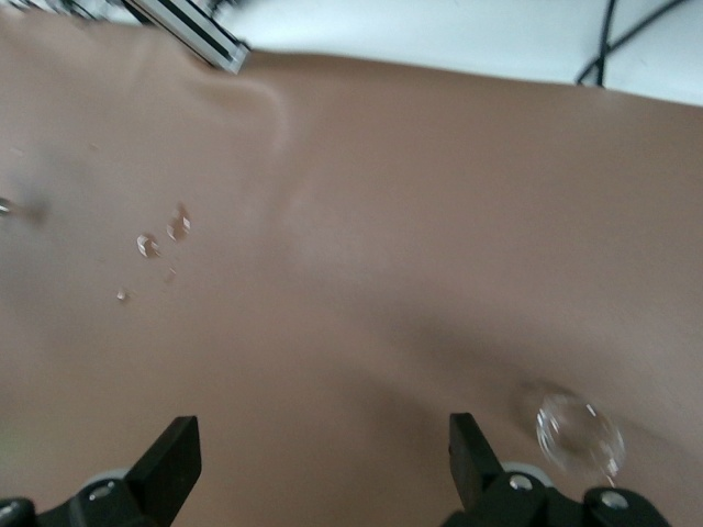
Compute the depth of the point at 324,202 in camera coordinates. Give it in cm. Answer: 47.6 cm
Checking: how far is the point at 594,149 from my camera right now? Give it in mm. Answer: 352 mm
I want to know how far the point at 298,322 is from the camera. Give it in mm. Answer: 461 mm
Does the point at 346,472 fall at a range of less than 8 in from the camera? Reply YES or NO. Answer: NO
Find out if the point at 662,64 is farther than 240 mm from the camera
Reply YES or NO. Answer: YES
